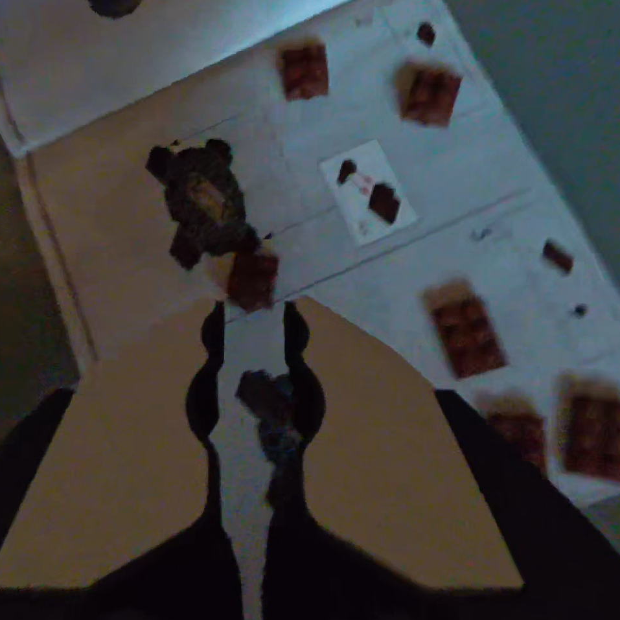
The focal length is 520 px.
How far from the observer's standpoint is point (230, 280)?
0.186 m

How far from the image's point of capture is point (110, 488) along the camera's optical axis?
71mm

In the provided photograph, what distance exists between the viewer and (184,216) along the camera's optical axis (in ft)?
0.641

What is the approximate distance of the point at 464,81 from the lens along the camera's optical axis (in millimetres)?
201

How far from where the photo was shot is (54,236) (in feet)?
0.647

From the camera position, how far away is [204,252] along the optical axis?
191mm

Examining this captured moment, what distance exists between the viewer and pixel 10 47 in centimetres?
21.5

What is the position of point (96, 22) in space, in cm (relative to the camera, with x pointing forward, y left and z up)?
(21.4, 9.0, 11.7)

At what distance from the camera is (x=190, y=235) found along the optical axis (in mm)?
193

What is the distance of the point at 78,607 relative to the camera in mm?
57
